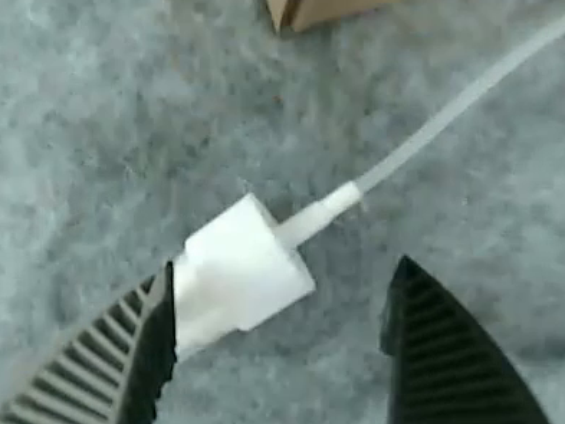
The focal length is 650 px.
<question>What's the camera depth reading for the spot at pixel (94, 84) in centimeters?</question>
<answer>Approx. 13.1 cm.</answer>
<question>How far is the spot at pixel (496, 273) from the spot at pixel (328, 120) in centimeters?</question>
<answer>Approx. 4.7 cm.</answer>
<question>Give me the range from the camera to the spot at pixel (430, 71). (in centimeters)</question>
<answer>Approx. 13.4 cm.</answer>
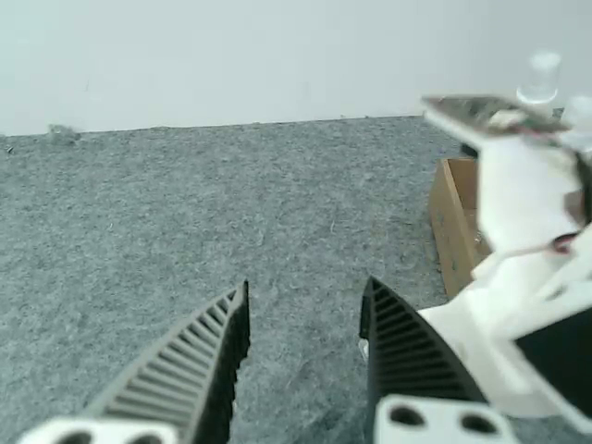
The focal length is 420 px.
<question>What's the camera depth reading for the spot at pixel (227, 254) in centimeters?</question>
<answer>Approx. 35.5 cm.</answer>
<question>How far is the spot at pixel (390, 47) from the spot at pixel (28, 225) in centimeters?</question>
<answer>Approx. 42.9 cm.</answer>
<question>Give me the range from the camera to the spot at pixel (28, 225). (in centimeters)</question>
<answer>Approx. 38.8 cm.</answer>
